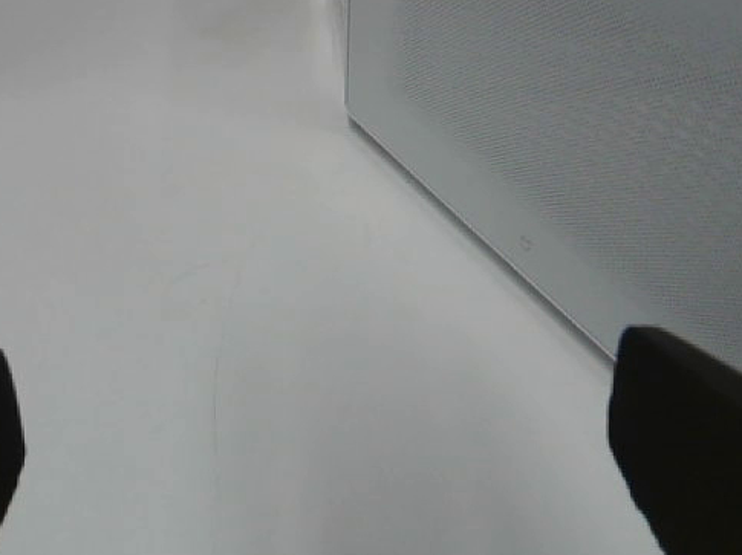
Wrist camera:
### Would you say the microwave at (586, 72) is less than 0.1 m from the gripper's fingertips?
no

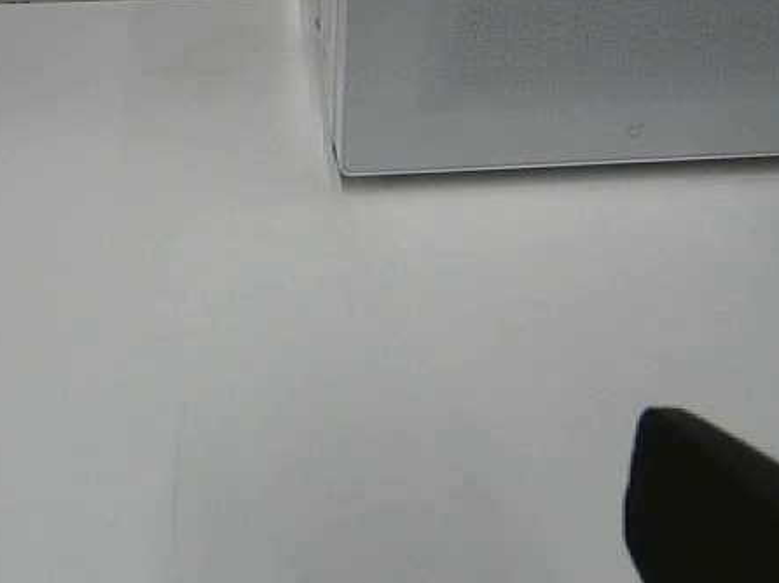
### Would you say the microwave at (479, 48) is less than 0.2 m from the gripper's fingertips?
no

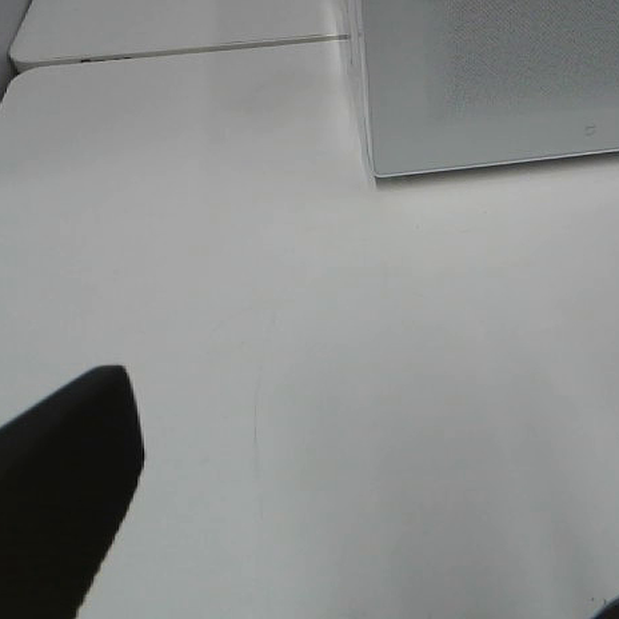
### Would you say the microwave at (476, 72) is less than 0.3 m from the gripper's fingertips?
no

